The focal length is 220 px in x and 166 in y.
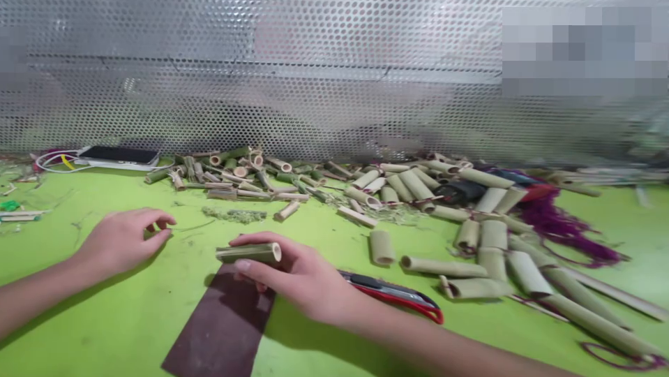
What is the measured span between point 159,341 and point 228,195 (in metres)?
0.302

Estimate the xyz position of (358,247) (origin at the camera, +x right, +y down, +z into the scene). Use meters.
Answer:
(0.033, 0.119, 0.394)

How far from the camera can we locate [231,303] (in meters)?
0.222

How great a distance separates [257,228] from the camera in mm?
356

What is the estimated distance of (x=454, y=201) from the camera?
0.544m

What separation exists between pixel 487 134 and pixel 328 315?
36.14 inches

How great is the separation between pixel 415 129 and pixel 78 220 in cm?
93.9

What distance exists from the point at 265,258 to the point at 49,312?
232 mm

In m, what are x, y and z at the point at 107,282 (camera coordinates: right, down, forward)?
(-0.228, 0.139, 0.159)

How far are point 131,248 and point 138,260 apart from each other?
0.023 m

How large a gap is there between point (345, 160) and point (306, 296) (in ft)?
1.879

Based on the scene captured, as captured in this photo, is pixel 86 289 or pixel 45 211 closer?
pixel 86 289

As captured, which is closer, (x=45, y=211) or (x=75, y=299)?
(x=75, y=299)

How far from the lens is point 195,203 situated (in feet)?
1.173

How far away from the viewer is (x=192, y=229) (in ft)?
0.977

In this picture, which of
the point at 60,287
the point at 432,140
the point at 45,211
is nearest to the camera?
the point at 60,287

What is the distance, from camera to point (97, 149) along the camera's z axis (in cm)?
35.4

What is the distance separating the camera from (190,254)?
257mm

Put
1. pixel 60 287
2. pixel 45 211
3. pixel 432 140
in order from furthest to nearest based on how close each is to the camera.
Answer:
1. pixel 432 140
2. pixel 45 211
3. pixel 60 287

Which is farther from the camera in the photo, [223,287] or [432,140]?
[432,140]

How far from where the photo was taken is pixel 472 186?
0.551 m

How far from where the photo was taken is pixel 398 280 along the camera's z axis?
362 millimetres

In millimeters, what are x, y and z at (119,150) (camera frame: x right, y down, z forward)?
(-473, -131, 378)
